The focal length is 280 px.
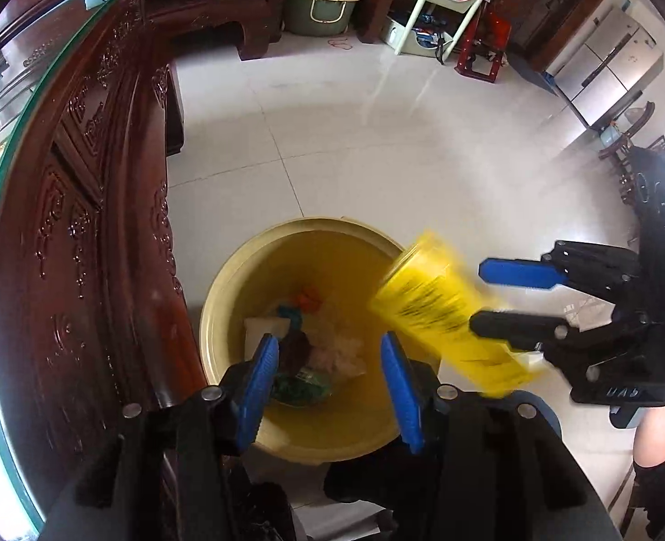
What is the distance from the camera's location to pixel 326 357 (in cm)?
50.4

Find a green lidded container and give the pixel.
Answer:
[320, 2]

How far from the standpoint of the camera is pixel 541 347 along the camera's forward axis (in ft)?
0.333

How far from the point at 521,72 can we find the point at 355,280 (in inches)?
109.96

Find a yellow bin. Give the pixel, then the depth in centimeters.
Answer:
[220, 312], 30.0 centimeters

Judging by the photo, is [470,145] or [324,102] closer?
[324,102]

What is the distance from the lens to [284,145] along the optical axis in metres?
0.706

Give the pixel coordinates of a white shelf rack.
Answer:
[438,12]

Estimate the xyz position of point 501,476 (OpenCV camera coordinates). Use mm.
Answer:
(42, 51, 46)

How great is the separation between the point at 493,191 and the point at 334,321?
0.755 m

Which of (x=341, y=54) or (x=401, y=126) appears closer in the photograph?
(x=401, y=126)

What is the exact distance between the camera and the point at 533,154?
105.9 centimetres

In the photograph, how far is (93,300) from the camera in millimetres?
136

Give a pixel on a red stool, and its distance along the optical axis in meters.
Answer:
(484, 53), 1.172 meters

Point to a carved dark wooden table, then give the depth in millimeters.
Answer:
(101, 221), 163 millimeters

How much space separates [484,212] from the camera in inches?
31.70

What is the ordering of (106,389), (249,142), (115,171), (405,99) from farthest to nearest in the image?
(405,99)
(249,142)
(115,171)
(106,389)

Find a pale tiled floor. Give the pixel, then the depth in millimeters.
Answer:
(374,148), 778 millimeters

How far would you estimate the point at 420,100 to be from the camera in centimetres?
93.8

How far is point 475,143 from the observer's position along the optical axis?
3.052 feet

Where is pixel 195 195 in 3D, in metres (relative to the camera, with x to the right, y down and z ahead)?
(-0.329, -0.180, 0.600)

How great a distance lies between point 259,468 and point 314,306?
35.9 cm

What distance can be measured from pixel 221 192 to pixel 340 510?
78.2cm
